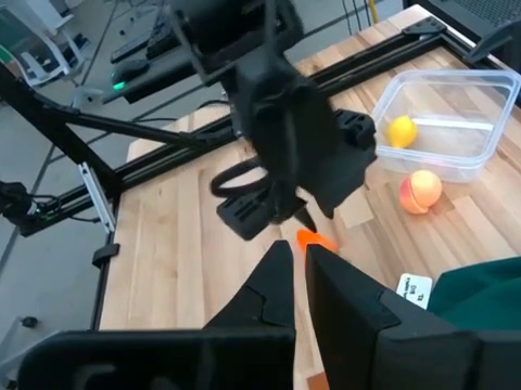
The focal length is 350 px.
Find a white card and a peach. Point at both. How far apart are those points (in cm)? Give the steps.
White card: pixel (414, 288), depth ≈ 40.9 cm
Peach: pixel (420, 185), depth ≈ 44.5 cm
Difference across the image ≈ 12.4 cm
Depth difference = 44.5 − 40.9 = 3.6 cm
Straight-line distance = √(difference across the image² + depth difference²) = √(12.4² + 3.6²) = 12.9 cm
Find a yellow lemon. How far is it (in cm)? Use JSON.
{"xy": [402, 133], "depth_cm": 51.7}
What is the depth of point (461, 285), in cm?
38.1
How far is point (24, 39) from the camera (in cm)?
316.9
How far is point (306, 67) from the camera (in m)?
0.801
